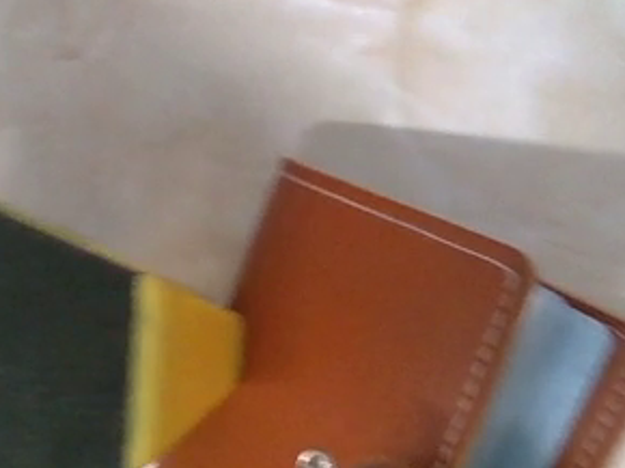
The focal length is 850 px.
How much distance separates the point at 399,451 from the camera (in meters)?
0.155

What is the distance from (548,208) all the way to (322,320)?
1.92 inches

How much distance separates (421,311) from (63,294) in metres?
0.064

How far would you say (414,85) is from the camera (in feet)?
0.599

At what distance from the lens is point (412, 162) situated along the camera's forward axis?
18.1 cm

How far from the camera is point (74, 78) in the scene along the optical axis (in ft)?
0.761

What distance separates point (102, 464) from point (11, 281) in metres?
0.036

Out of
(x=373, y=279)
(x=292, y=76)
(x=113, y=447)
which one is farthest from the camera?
(x=292, y=76)

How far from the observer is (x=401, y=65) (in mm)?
184

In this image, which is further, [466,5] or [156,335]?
[466,5]

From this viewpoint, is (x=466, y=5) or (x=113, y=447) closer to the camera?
(x=113, y=447)

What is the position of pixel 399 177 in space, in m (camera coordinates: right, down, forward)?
(0.018, -0.012, 0.182)

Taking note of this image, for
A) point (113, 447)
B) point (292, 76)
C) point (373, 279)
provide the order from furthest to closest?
point (292, 76) > point (373, 279) > point (113, 447)

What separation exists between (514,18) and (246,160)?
0.068 metres

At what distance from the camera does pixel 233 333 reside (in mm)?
174

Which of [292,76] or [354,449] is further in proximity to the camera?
[292,76]

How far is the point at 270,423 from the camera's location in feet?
0.564

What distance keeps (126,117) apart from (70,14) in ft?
0.129

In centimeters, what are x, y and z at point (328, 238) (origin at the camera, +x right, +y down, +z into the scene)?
(0.3, 0.1, 17.2)

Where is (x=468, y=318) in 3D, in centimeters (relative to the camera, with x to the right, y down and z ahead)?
(2.8, 1.5, 15.2)

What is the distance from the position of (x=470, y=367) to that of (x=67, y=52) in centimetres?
14.8

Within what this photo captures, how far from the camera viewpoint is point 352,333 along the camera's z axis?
0.542 ft

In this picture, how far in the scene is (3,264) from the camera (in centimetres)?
13.4
